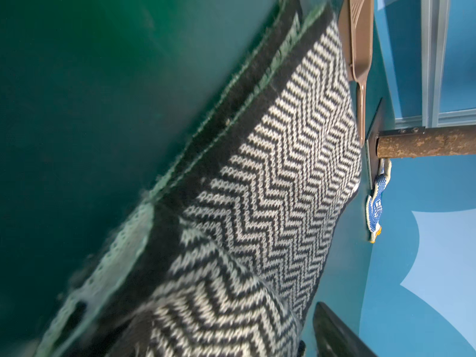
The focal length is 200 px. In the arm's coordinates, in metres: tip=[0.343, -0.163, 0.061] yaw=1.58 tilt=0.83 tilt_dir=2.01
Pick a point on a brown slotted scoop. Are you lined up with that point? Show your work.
Brown slotted scoop: at (356, 14)
Going straight down, the gripper lands at: (182, 263)
Offset right in the image ≈ 0.232 m
Offset up in the image ≈ 0.219 m
Image right, in the arm's axes = (cos(yaw), sin(yaw)) = (cos(1.58), sin(1.58)) = (-0.009, 1.000)
Image up, in the arm's axes = (-sin(yaw), cos(yaw)) = (-1.000, -0.009)
Move = offset right * image right + offset up * image up = 0.232 * (-0.009, 1.000) + 0.219 * (-1.000, -0.009) = (-0.221, 0.230) m
New position = tip + move = (0.343, -0.163) + (-0.221, 0.230) = (0.122, 0.067) m
Length of the move = sqrt((-0.221)^2 + 0.230^2) = 0.319 m
Lined up (within 0.02 m)? 0.319 >= 0.02, so no
